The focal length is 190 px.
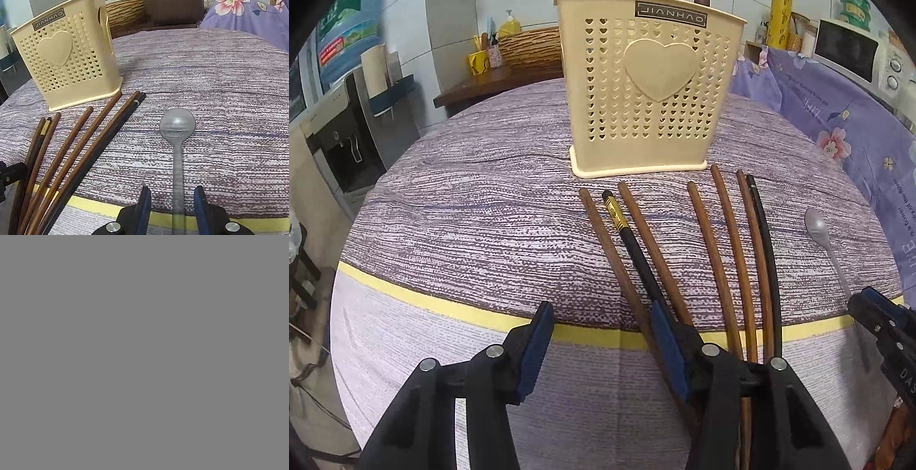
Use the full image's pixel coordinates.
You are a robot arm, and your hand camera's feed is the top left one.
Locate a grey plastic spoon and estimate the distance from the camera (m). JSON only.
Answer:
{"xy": [177, 126], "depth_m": 0.182}

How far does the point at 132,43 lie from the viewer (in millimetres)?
502

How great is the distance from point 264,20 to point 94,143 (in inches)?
28.70

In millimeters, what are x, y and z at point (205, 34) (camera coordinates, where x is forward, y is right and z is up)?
(454, 155, 230)

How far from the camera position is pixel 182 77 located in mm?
278

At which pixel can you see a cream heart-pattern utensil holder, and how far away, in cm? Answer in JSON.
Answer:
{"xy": [65, 59], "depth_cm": 24.0}

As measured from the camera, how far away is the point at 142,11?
775 mm

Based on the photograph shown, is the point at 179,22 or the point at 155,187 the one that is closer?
the point at 155,187

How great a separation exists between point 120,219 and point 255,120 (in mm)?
163

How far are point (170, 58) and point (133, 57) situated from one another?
0.088 metres

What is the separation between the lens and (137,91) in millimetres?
257

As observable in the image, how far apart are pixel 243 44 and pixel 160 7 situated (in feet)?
1.328

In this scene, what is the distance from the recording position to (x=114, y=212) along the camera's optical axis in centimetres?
13.1

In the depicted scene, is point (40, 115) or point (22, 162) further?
point (40, 115)

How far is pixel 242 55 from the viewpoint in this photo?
30.8 centimetres

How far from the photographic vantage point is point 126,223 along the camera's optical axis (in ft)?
0.256

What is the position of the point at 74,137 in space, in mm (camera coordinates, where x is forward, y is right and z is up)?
(218, -86, -22)

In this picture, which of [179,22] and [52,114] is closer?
[52,114]

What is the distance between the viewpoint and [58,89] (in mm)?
273
